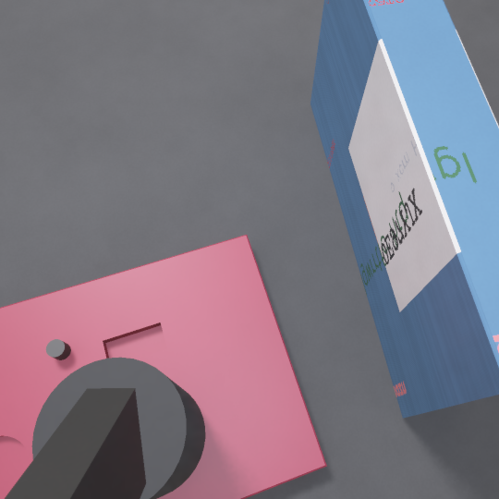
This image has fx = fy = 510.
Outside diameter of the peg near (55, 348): 0.6 centimetres
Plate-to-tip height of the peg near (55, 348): 0.6 centimetres
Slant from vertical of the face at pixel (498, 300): 90°
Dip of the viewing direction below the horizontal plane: 68°
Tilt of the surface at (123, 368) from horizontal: 0°
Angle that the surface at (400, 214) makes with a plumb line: 0°
